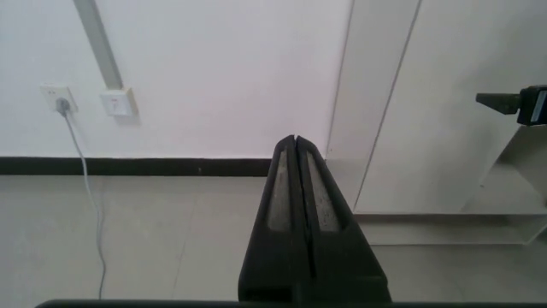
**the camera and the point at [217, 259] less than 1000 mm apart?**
yes

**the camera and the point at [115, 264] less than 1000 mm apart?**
yes

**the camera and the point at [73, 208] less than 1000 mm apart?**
yes

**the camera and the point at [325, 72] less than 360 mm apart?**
no

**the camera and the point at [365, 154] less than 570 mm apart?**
yes

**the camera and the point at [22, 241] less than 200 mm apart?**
no

